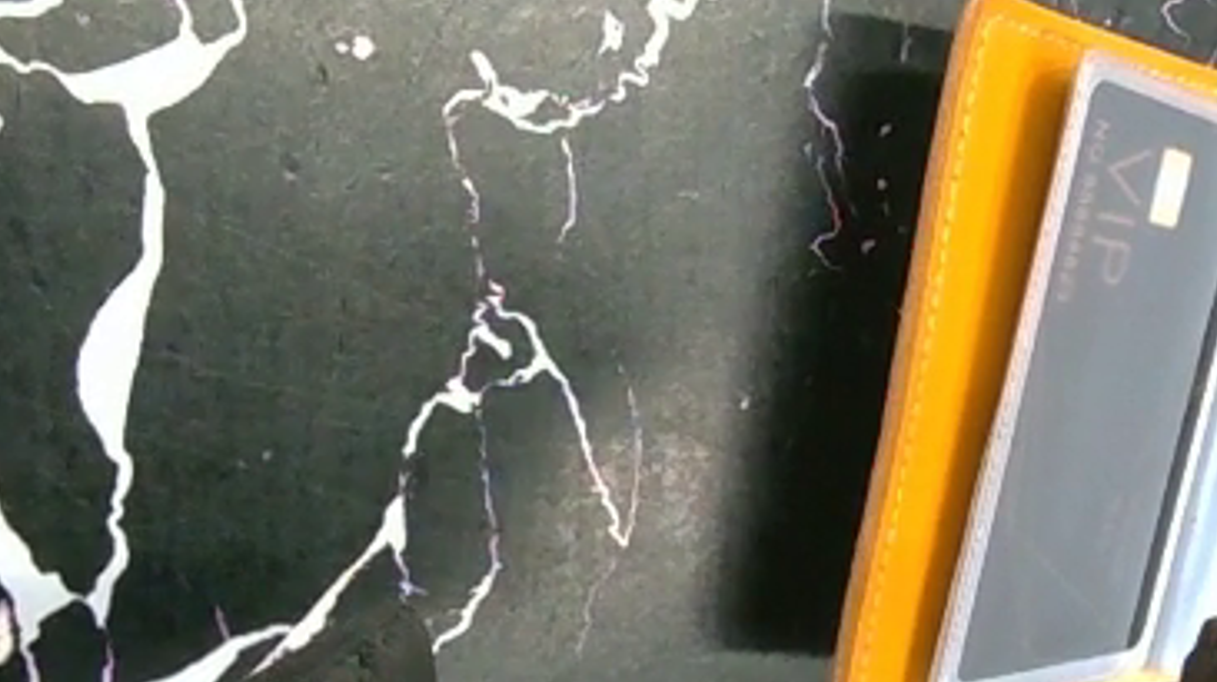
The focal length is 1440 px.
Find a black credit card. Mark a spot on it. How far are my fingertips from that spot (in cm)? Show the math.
Where the fingertips would meet: at (802, 648), depth ≈ 14.9 cm
Black credit card: at (1138, 254), depth ≈ 20.7 cm
Ahead = object depth − fingertip depth = 20.7 − 14.9 = 5.8 cm
Right of the fingertips ≈ 4.7 cm
Down from the fingertips ≈ -5.0 cm
Straight-line distance = √(ahead² + right² + down²) = √(5.8² + 4.7² + (-5.0)²) = 9.0 cm
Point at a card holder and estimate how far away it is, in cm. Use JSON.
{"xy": [1208, 427], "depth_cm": 23.5}
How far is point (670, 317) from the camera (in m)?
0.201
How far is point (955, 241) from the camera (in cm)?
19.0
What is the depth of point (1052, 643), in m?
0.219
